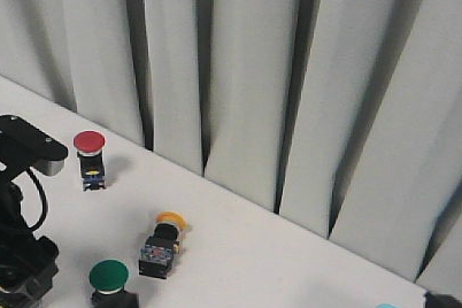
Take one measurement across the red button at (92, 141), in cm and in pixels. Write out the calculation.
Actual span: about 3.7 cm
Endpoints: (74, 141), (105, 141)
Span in the image = 105 - 74 = 31 px
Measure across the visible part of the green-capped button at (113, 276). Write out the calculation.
Actual span: about 3.9 cm
Endpoints: (89, 276), (128, 276)
Span in the image = 128 - 89 = 39 px
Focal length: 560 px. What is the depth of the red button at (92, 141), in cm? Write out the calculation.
Distance = focal length * actual span / span in the image = 560 * 3.7 / 31 = 66.8 cm
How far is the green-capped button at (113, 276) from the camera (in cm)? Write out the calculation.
Distance = focal length * actual span / span in the image = 560 * 3.9 / 39 = 56.0 cm
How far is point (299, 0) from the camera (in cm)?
57.7
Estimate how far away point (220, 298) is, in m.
0.675
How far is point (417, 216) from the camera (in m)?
0.650
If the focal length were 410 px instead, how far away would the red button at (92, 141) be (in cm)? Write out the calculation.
Distance = focal length * actual span / span in the image = 410 * 3.7 / 31 = 48.9 cm
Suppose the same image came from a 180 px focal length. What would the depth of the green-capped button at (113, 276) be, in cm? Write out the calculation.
Distance = focal length * actual span / span in the image = 180 * 3.9 / 39 = 18.0 cm
